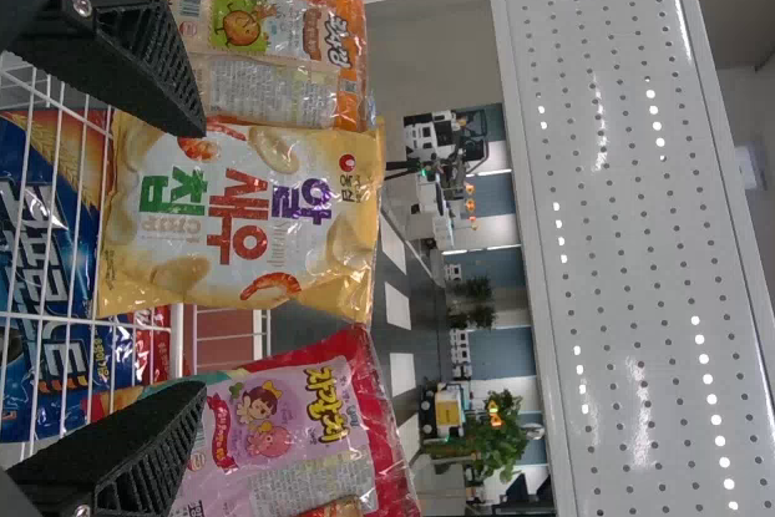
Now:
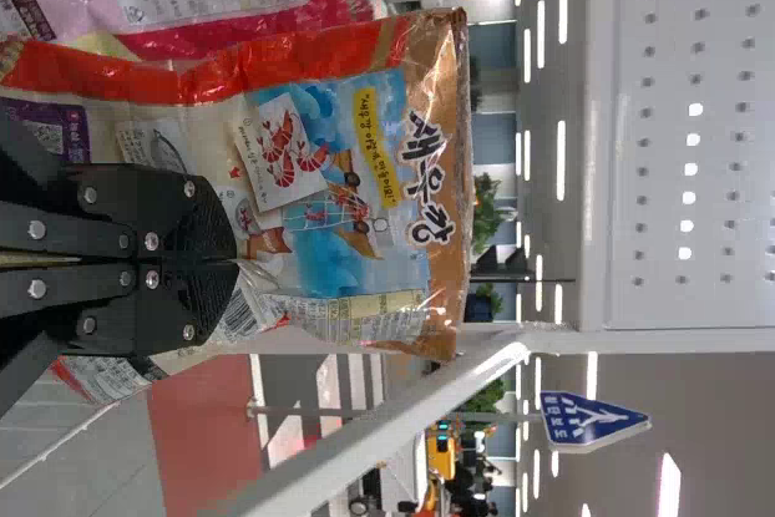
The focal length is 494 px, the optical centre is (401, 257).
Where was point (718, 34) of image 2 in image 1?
[644, 496]
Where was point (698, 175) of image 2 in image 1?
out of view
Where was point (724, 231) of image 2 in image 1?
out of view
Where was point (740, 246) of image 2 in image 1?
out of view
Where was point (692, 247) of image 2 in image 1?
out of view
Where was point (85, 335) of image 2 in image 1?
out of view
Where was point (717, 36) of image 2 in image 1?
[644, 497]
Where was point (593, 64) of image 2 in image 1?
[564, 514]
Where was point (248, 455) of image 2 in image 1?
out of view
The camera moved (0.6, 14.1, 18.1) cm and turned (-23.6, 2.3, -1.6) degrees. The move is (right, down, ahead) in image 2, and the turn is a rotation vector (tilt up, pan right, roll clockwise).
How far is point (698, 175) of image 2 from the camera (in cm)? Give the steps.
Match in image 1: out of view, so can't triangulate
Depth ≈ 28.0 cm
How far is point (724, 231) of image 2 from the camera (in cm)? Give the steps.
Match in image 1: out of view, so can't triangulate
Depth ≈ 29.3 cm
